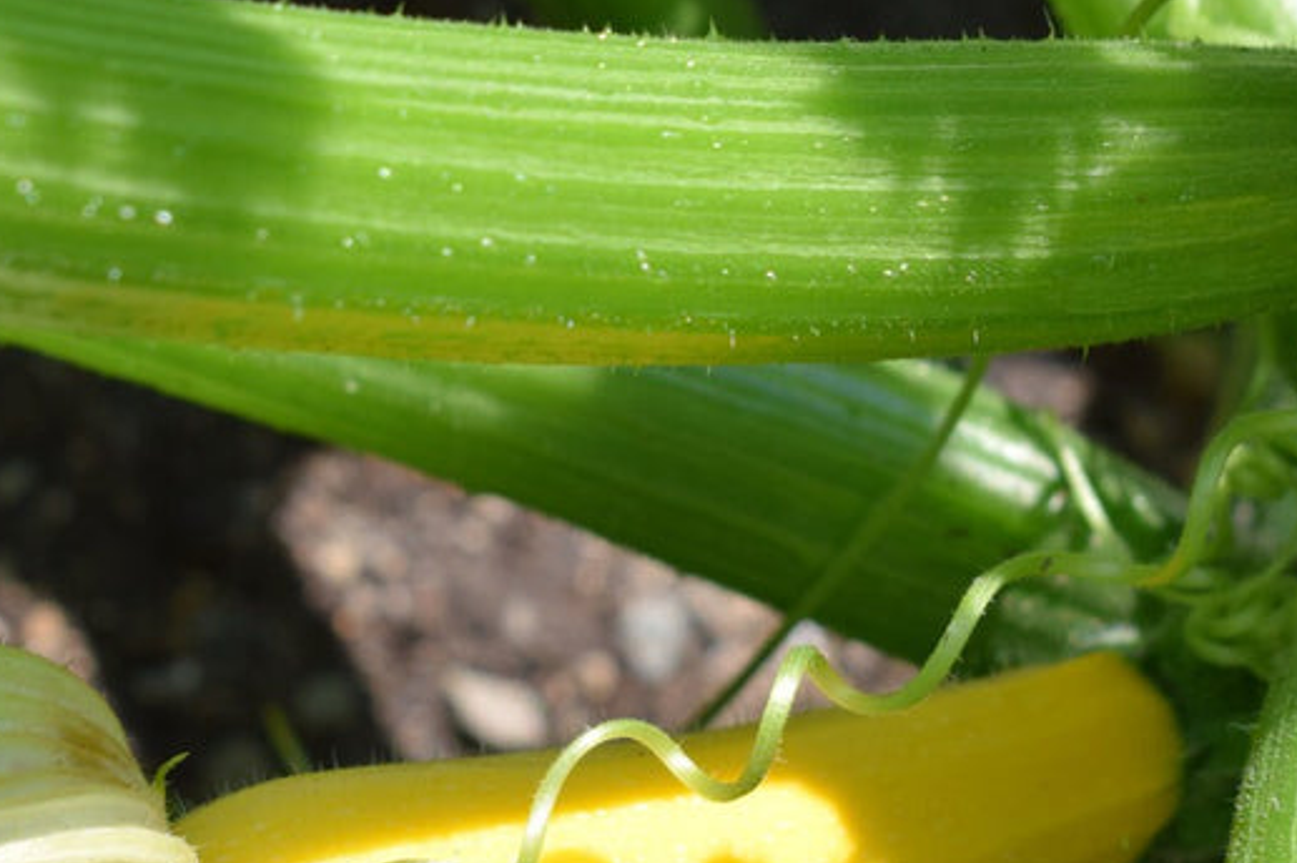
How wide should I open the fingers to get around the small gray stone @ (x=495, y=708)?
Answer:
0.8 cm.
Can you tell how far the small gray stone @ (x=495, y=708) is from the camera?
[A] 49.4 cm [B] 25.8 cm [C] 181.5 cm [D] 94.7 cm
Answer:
A
